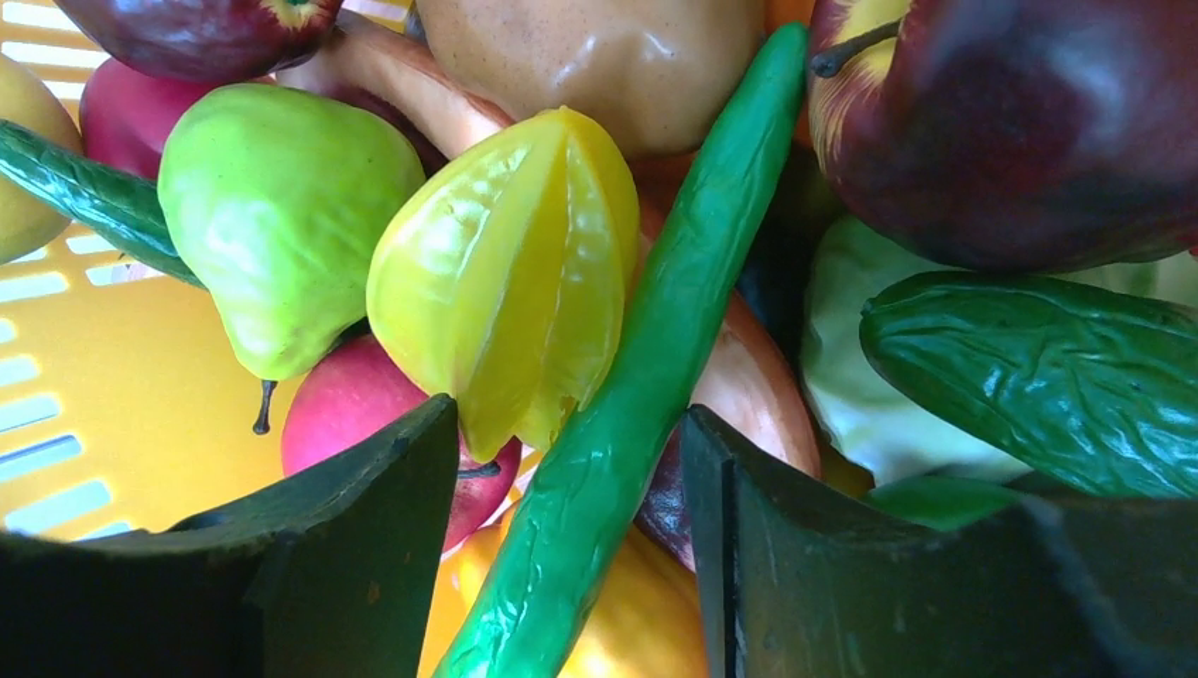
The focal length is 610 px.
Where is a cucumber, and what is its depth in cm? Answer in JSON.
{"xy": [1050, 360], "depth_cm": 9.8}
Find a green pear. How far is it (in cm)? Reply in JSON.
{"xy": [288, 175], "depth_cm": 14.8}
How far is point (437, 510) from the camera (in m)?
0.128
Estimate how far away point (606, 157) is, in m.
0.125
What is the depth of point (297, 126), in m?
0.150
